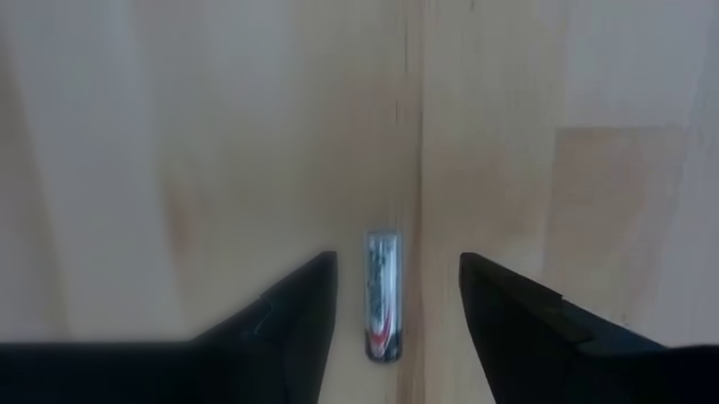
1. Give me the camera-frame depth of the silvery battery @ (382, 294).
126 millimetres
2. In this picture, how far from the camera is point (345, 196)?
129 millimetres
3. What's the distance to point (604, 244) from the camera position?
134 millimetres
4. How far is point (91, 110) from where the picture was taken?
122 millimetres
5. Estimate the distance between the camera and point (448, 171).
127 millimetres
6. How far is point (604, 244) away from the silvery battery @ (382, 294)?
85 millimetres
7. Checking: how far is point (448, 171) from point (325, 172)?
43 millimetres
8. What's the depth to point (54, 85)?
120 millimetres
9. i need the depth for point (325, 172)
127 millimetres
